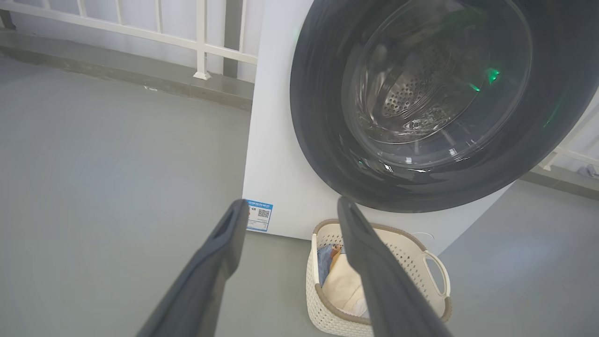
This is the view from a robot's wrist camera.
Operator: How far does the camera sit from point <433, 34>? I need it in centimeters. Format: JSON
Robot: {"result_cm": 35.8}
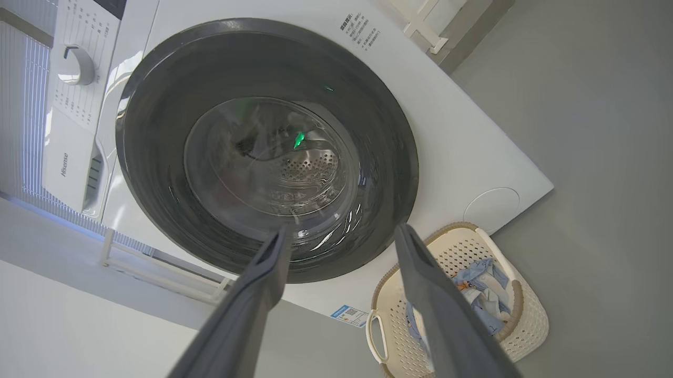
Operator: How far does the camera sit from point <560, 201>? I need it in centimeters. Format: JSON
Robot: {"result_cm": 46.3}
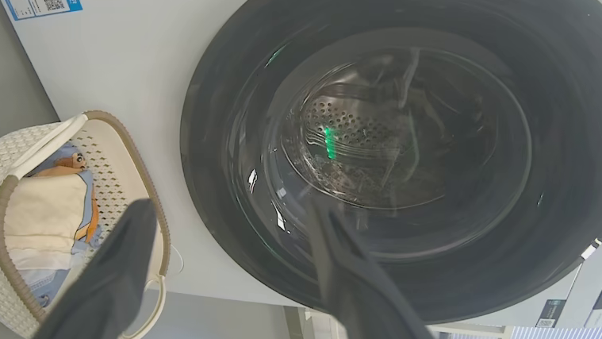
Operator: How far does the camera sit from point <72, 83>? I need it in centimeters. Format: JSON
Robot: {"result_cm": 44.3}
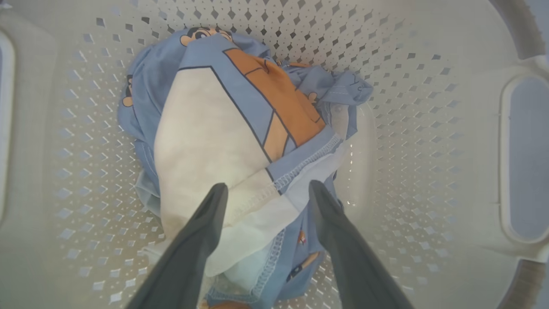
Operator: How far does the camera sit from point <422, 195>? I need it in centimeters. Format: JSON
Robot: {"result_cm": 16.6}
